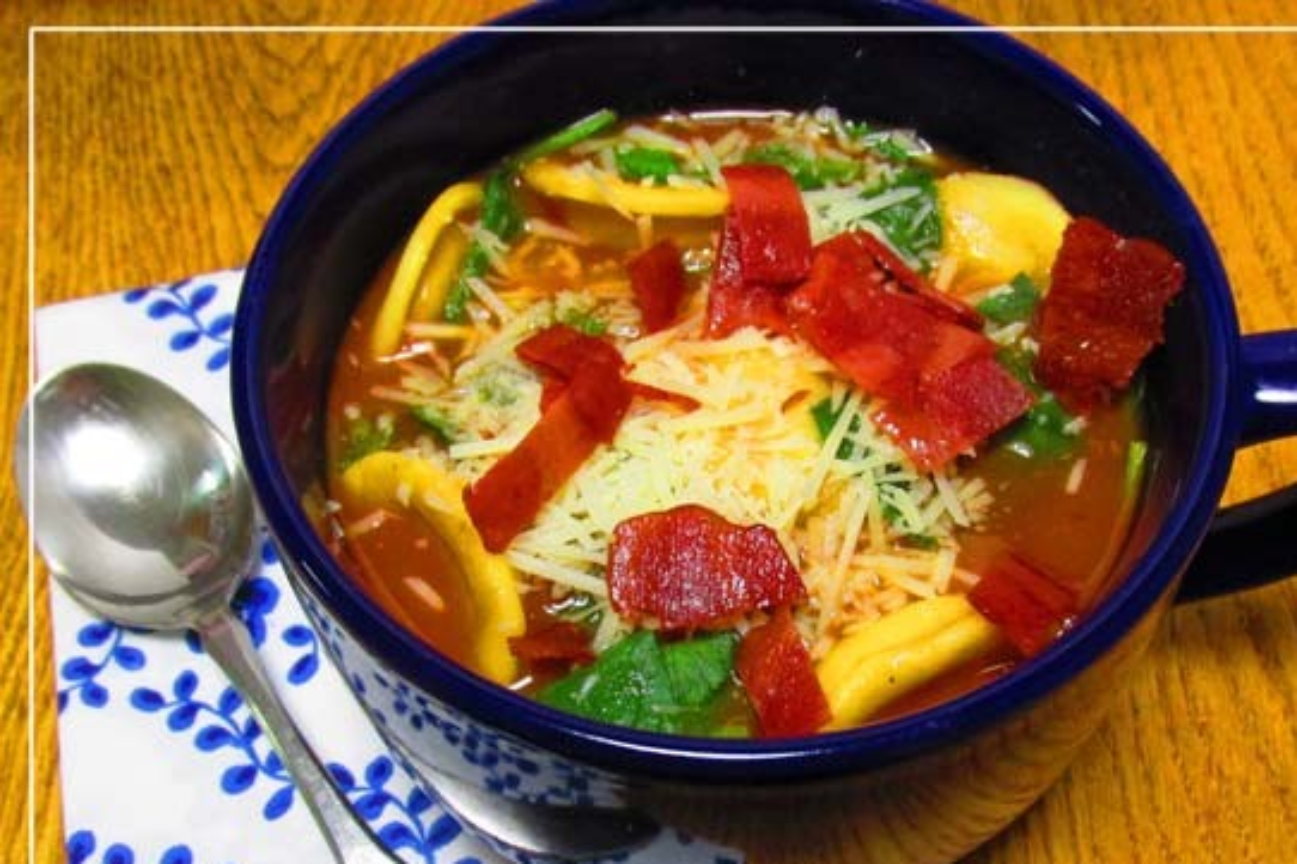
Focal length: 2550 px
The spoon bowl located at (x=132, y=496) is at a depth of 0.39 m.
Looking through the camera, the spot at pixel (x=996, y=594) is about 0.34 m away.
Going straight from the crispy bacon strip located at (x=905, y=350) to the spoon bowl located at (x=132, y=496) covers 0.12 m.
